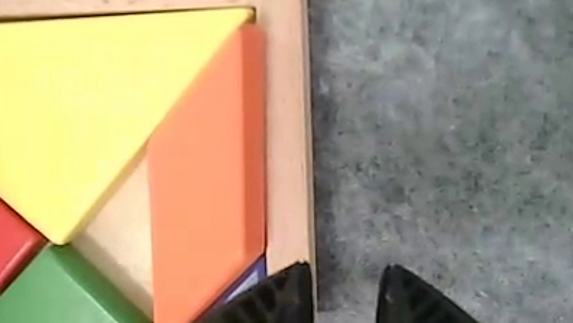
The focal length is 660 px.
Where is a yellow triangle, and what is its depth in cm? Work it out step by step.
Position in the image: (42, 106)
Edge pixels: (67, 18), (80, 227)
Size in pixels = √((80 - 67)² + (227 - 18)²) = 209 px
Physical size ≈ 4.7 cm
Depth = focal length · physical size / size in pixels = 660 · 4.7 / 209 = 14.8 cm
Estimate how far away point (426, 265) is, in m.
0.156
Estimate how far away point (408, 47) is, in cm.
14.9
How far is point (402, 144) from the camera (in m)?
0.152
